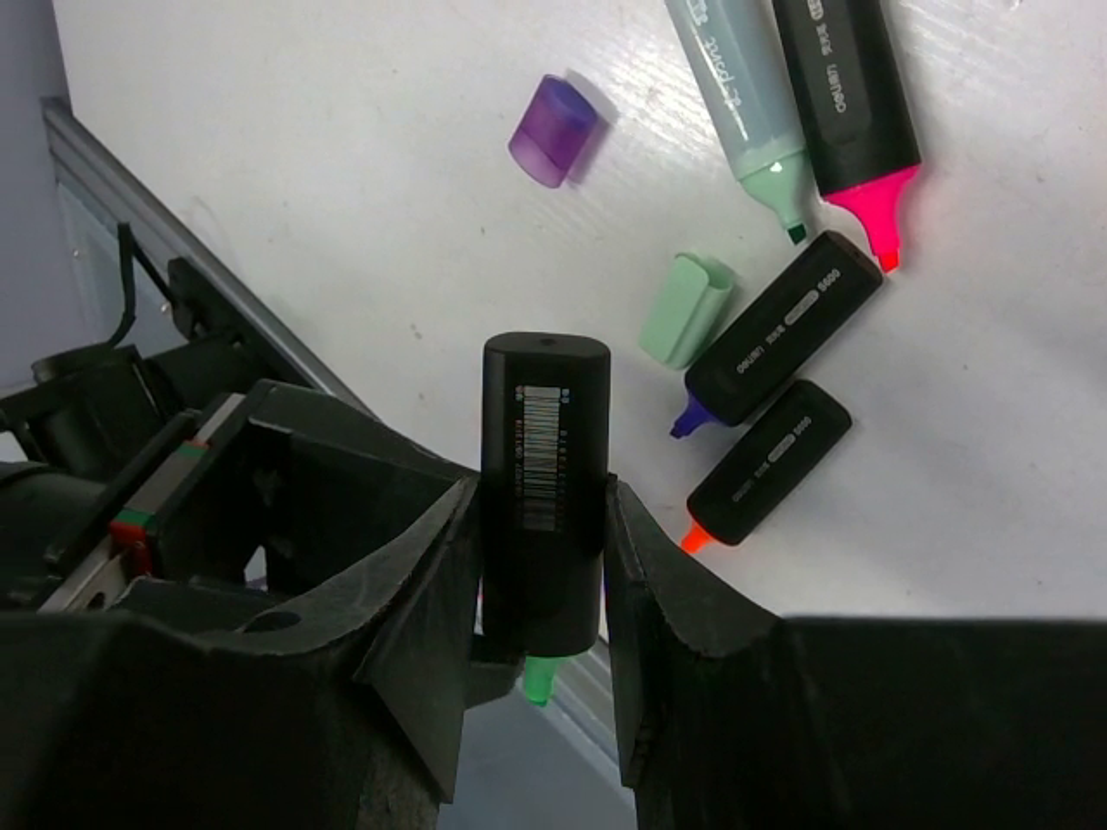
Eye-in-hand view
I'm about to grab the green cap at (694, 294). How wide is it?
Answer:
Maybe 2.3 cm.
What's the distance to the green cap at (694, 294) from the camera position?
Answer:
Roughly 23.2 cm.
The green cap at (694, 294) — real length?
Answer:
4.1 cm.
